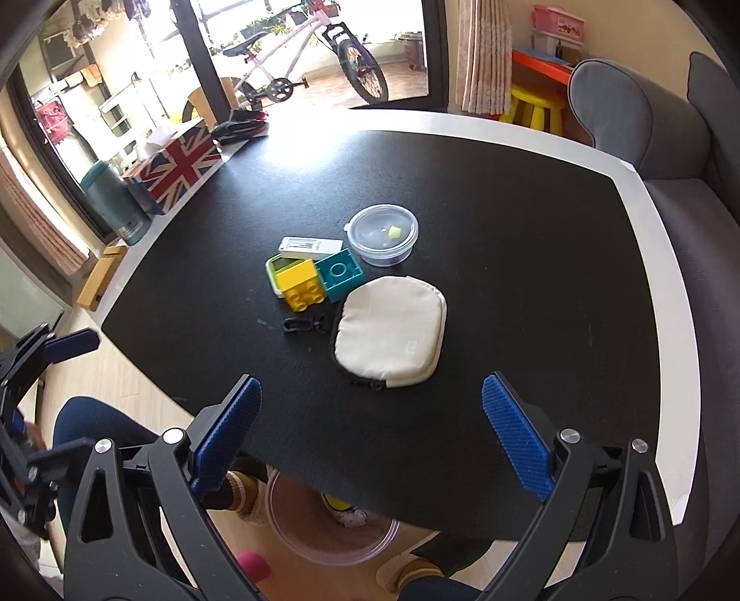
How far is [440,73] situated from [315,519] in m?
1.780

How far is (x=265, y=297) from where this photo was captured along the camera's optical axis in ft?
0.806

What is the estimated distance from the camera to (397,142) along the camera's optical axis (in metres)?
0.359

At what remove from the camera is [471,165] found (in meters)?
0.310

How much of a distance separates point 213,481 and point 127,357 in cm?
29.1

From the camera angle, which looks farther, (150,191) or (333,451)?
(150,191)

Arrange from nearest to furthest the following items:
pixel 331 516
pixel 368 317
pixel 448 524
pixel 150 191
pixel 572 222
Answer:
1. pixel 448 524
2. pixel 368 317
3. pixel 572 222
4. pixel 150 191
5. pixel 331 516

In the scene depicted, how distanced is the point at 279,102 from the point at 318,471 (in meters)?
1.676

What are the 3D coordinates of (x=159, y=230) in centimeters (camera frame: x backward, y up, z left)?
(-35.3, 11.0, 33.5)

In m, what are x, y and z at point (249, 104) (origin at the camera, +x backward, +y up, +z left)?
(-1.188, 1.075, 0.659)

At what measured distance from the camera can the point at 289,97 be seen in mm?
1227

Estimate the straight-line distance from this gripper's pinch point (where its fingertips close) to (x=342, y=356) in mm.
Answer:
65

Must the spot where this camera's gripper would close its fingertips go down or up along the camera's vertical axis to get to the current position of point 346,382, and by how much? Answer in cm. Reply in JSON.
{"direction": "down", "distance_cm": 2.2}

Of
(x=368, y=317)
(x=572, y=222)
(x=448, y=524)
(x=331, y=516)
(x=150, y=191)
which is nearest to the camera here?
(x=448, y=524)

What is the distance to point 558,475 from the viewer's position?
53mm

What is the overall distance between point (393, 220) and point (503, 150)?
0.229 m

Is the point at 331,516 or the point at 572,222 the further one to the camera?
the point at 331,516

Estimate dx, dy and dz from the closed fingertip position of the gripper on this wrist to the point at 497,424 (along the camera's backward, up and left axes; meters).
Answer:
(0.036, -0.011, -0.048)

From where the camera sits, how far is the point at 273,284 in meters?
0.243

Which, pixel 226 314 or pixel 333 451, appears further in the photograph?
pixel 226 314

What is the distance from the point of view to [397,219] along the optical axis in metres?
0.243

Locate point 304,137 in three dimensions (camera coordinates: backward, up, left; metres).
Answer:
(-0.415, 0.273, 0.110)

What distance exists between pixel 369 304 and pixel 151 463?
0.173 meters

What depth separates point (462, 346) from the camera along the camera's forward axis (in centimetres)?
19.7

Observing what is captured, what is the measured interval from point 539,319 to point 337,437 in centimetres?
17.6

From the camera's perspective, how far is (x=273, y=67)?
1.097 metres

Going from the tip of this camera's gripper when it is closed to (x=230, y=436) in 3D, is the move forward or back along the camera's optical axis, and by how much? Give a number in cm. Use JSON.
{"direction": "back", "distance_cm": 5.0}
